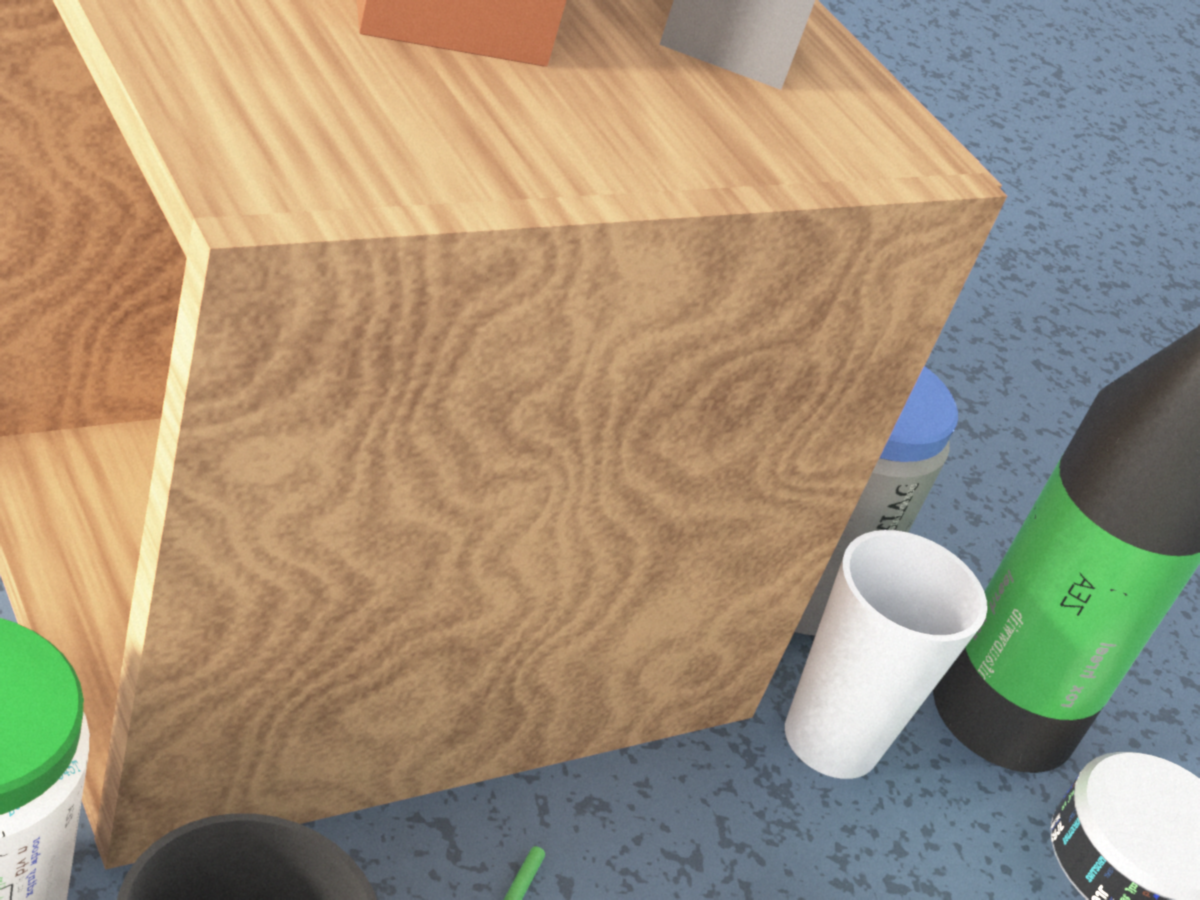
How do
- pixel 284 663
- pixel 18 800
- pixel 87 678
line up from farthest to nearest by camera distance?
pixel 87 678, pixel 284 663, pixel 18 800

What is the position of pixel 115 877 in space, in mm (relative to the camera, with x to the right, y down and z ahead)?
(-188, 166, 720)

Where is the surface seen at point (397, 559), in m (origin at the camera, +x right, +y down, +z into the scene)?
(-0.073, 0.040, 0.673)

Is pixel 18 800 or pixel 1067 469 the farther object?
pixel 1067 469

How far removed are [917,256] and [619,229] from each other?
140mm

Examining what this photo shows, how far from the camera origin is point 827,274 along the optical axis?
67.4cm

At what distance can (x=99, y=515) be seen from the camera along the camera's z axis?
84.1 centimetres

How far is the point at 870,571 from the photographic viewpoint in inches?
33.35

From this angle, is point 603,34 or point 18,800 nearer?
point 18,800

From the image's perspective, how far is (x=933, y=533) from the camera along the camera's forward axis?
102.1 centimetres

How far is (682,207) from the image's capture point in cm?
62.3

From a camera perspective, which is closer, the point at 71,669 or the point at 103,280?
the point at 71,669

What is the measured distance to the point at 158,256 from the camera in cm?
83.2

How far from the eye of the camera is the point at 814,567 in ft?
2.659

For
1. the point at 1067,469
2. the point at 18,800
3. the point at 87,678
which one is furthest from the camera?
the point at 1067,469

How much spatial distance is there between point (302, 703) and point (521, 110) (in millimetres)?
239

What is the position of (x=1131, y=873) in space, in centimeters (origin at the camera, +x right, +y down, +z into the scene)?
(23.6, 18.8, 82.3)

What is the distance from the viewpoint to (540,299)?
0.613 metres

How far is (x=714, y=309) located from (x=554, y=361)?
0.063 meters

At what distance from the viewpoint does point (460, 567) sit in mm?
693

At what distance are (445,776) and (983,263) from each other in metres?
0.631

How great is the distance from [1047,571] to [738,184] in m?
0.286

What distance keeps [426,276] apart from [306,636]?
16.5 centimetres
